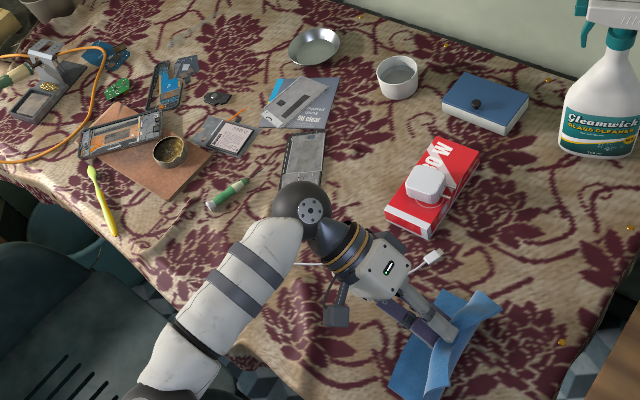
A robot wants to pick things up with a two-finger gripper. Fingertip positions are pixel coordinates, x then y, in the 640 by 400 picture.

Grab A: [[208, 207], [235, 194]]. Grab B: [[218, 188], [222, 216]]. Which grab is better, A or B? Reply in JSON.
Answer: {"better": "B", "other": "finger_hits_object"}

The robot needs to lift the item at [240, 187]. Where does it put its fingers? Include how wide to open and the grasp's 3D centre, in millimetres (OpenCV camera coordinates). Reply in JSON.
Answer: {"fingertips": [[226, 182], [249, 197]], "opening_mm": 59, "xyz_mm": [-141, -18, 1015]}

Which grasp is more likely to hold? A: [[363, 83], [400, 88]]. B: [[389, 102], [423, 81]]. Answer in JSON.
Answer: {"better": "B", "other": "slips"}

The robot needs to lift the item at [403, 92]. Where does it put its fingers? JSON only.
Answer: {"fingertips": [[376, 96], [425, 86]]}

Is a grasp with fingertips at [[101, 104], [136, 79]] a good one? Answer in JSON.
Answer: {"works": true}

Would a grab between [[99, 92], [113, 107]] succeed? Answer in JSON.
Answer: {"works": false, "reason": "slips"}

